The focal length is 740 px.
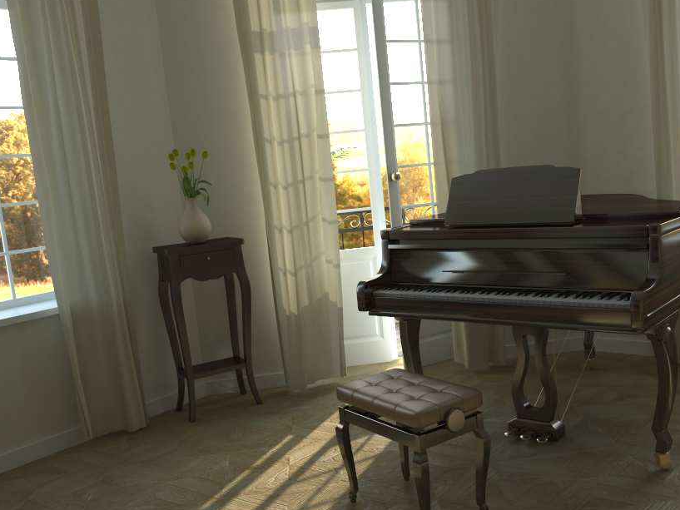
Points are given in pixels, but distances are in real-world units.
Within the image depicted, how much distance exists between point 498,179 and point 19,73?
2.65 meters

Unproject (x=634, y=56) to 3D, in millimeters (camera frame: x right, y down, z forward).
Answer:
(1974, -1327, 4902)

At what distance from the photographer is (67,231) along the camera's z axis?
4375 mm

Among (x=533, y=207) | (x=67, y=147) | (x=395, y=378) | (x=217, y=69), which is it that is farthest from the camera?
(x=217, y=69)

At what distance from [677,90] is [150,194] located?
11.4 feet

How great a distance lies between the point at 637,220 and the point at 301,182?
2359mm

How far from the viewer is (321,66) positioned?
4.92 metres

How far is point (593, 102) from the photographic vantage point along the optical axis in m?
5.13

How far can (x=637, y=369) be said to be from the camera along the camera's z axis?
4832 millimetres

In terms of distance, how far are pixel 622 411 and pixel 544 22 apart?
2.74 metres

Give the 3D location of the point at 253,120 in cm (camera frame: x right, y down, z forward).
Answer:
(-57, -89, 494)

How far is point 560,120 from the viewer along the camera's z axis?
17.2 feet

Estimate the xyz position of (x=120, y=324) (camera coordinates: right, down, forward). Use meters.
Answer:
(-1.34, 0.42, 4.57)

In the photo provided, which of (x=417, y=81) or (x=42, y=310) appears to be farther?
(x=417, y=81)

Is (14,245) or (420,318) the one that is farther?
(14,245)

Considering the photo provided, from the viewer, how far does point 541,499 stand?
318 cm

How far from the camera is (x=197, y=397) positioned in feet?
17.1

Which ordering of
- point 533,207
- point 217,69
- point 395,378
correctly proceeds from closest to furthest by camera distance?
point 395,378 → point 533,207 → point 217,69

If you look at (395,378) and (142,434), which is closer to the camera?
(395,378)

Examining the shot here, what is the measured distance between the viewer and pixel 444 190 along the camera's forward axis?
200 inches

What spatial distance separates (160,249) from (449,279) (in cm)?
192

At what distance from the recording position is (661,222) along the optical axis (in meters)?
3.12

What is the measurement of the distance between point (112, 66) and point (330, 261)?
1.88m
